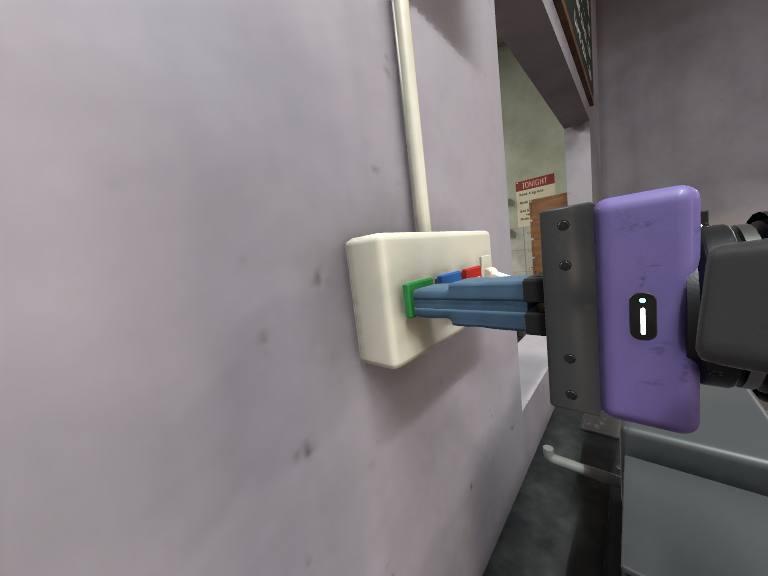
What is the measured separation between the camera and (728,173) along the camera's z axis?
1689 mm

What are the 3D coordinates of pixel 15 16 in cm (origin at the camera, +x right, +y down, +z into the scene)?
(-13.4, -9.9, 10.1)

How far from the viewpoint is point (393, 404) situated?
25.5 centimetres

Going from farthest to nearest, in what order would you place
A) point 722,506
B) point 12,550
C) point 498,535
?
point 498,535, point 722,506, point 12,550

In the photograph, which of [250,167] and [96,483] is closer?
[96,483]

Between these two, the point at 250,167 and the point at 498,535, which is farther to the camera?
the point at 498,535

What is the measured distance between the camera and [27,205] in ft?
0.335

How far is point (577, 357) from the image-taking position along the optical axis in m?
0.126

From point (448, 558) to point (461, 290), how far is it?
353 mm

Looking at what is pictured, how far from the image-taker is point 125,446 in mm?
121

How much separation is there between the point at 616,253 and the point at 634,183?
2.615 metres

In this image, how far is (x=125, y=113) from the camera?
0.402ft

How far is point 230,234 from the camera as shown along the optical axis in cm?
15.4

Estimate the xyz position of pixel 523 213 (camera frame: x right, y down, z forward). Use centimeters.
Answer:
(124.4, -66.4, 246.4)

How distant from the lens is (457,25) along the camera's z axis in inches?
14.27

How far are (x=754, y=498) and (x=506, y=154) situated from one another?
2724mm

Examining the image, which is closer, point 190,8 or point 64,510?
point 64,510

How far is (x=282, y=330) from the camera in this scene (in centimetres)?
17.6

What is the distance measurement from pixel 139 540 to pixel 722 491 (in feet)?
1.572

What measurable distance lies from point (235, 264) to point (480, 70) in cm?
46.9

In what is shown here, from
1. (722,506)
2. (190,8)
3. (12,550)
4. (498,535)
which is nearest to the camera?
(12,550)

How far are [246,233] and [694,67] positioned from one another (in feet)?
9.379

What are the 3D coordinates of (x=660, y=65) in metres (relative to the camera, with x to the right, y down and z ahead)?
(1.799, -1.448, 1.798)
